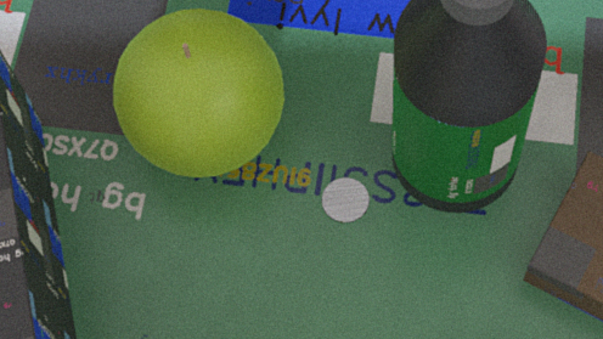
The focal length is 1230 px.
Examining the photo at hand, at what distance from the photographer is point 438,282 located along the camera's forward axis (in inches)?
24.01

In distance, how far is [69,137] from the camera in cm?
65.3

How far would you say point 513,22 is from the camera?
0.496 meters

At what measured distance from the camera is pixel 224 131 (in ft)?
1.909

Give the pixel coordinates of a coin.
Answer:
[345, 201]

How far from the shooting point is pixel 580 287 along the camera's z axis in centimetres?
57.8

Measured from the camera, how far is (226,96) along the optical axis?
0.578 meters
